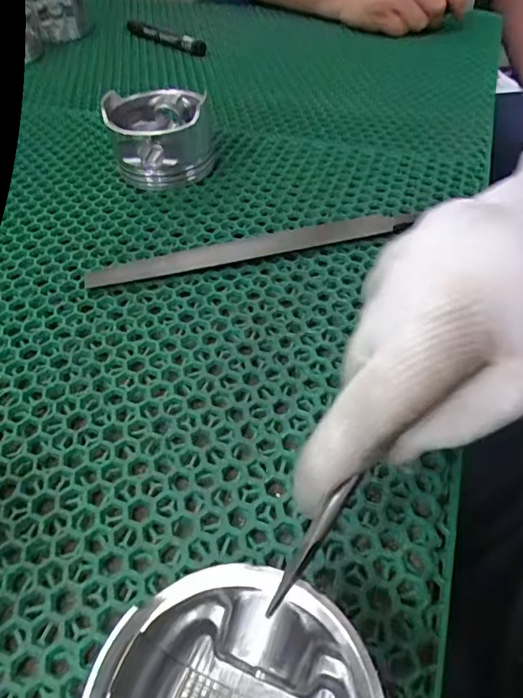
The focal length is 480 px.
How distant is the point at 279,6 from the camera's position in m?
0.65

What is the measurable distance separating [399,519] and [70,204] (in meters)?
0.32

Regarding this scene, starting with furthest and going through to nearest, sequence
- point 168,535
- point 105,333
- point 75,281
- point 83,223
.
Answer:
point 83,223 > point 75,281 > point 105,333 > point 168,535

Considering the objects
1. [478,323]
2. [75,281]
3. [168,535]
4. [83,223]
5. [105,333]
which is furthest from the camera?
[83,223]

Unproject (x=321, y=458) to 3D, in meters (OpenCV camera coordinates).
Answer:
(0.020, 0.036, 0.159)

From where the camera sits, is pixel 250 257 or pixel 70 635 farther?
pixel 250 257

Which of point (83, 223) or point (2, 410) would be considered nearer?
point (2, 410)

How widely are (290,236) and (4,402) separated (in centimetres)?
19.9

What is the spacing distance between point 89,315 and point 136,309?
0.092 ft

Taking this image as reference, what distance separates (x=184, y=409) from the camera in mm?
244

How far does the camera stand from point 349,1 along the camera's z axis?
564 millimetres

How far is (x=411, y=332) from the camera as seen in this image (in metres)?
0.15

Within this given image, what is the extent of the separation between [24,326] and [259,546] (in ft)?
0.62

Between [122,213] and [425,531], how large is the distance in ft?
0.95

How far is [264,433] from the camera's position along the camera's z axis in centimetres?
23.5

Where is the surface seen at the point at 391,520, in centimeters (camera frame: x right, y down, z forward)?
(5.5, 7.3, 20.5)

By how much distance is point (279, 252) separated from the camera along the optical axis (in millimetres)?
314

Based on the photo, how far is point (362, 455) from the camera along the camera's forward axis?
0.507 ft

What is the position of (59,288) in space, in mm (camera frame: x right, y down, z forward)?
(-128, -38, 305)

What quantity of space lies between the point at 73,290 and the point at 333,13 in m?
0.53

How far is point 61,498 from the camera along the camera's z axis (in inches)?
8.50

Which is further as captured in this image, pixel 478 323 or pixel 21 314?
pixel 21 314

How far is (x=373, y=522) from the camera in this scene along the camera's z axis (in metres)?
0.20
